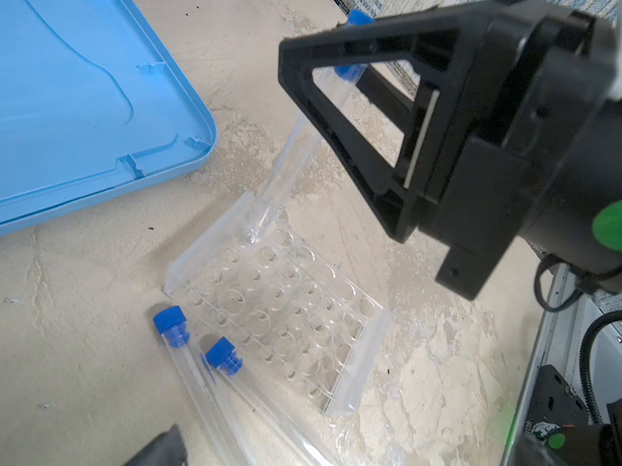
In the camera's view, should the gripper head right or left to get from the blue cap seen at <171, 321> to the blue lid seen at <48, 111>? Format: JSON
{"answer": "left"}
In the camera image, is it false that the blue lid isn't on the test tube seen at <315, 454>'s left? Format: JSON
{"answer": "yes"}
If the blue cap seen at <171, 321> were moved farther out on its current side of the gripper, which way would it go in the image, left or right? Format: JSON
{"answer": "left"}
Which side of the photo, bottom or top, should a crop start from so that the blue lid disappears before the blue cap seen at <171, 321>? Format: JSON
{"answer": "top"}
